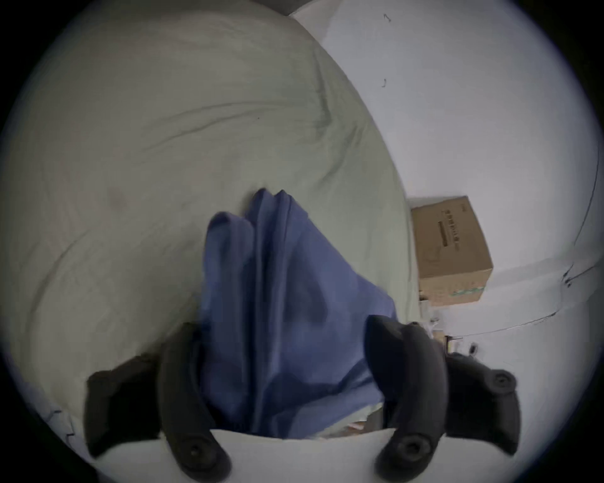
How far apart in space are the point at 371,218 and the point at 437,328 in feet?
5.155

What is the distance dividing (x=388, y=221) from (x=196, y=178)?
41.0 cm

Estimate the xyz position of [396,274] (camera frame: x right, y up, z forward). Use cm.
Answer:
(22.6, -7.7, 38.7)

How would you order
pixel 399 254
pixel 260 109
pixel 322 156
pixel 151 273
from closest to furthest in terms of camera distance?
pixel 151 273
pixel 260 109
pixel 322 156
pixel 399 254

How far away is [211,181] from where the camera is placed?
88mm

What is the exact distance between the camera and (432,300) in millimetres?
1038

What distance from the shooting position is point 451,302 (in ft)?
3.238

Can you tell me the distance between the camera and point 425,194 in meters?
1.074

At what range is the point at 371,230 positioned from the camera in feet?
0.904

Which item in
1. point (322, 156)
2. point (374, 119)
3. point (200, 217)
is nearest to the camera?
point (200, 217)

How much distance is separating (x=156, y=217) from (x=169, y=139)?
0.148 ft

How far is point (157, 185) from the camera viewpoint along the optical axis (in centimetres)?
6.4

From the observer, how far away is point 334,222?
0.183 m

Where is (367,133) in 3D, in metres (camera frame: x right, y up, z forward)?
(0.205, 0.345, 0.475)

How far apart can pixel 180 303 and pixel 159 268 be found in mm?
18

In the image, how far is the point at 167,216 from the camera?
0.221 ft

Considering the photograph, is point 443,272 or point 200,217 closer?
point 200,217

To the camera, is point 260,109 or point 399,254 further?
point 399,254

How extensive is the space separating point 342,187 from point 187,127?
185 millimetres

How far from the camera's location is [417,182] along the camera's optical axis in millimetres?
1020

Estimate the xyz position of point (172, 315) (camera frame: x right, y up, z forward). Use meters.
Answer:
(-0.057, -0.033, 0.061)

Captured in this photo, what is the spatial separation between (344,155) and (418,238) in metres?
1.069

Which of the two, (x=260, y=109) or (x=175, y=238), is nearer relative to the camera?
(x=175, y=238)
